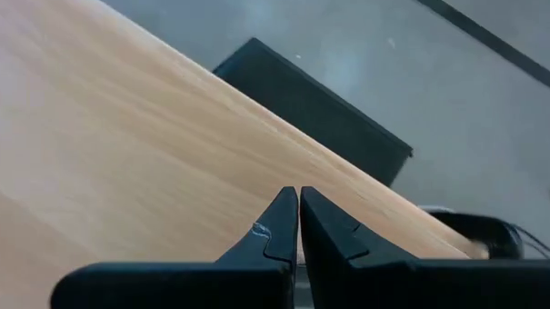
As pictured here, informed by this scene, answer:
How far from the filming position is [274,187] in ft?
0.461

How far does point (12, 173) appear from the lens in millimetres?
133

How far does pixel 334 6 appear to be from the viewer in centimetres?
125.1

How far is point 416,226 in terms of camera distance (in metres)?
0.148

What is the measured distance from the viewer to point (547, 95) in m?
1.259

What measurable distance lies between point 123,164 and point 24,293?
0.066 meters

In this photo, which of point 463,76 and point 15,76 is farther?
point 463,76

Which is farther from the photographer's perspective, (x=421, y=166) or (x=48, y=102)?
(x=421, y=166)

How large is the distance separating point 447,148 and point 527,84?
491 mm

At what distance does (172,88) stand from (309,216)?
0.320 ft

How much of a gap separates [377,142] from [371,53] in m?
0.686

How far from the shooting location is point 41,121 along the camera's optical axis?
13.7 cm

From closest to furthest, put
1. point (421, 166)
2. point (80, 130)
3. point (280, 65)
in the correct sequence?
point (80, 130) < point (280, 65) < point (421, 166)

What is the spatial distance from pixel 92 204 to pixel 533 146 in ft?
5.209

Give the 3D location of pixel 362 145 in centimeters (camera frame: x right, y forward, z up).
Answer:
(20.2, 68.6, 2.0)

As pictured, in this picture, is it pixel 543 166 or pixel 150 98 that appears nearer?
pixel 150 98

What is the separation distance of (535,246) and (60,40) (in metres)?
1.559

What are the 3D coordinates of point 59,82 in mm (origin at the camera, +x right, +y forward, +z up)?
(-102, 141, 34)

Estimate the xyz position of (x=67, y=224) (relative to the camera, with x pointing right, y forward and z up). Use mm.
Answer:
(-92, 131, -31)

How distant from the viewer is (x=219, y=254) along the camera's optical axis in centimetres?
13.4

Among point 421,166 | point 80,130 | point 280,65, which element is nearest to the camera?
point 80,130

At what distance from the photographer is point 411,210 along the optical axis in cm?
14.9

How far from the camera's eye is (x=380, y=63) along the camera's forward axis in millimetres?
1223
